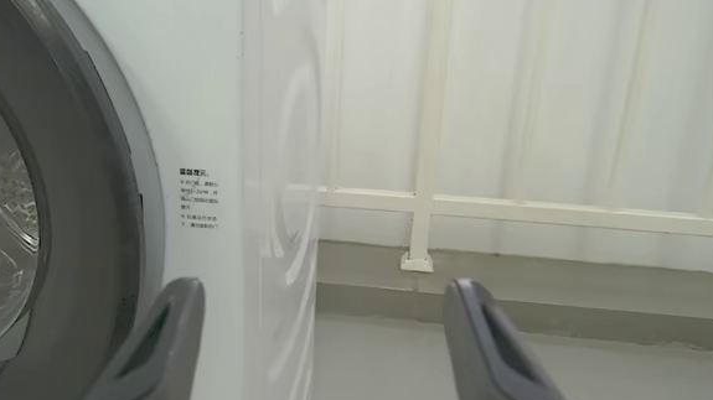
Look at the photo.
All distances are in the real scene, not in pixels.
[request] Please estimate how far the point at (660, 117) lies from the point at (593, 66). Answer in a sentence.
[reply] The point at (593, 66) lies at a distance from the point at (660, 117) of about 0.20 m.
[request] How far is the point at (482, 91) from me, looking through this camera? Answer in a sentence.
[reply] Relative to the camera, the point at (482, 91) sits at a depth of 1.51 m.
[request] How far is the point at (418, 201) from me, looking through this camera? Answer in a sentence.
[reply] The point at (418, 201) is at a depth of 1.52 m.
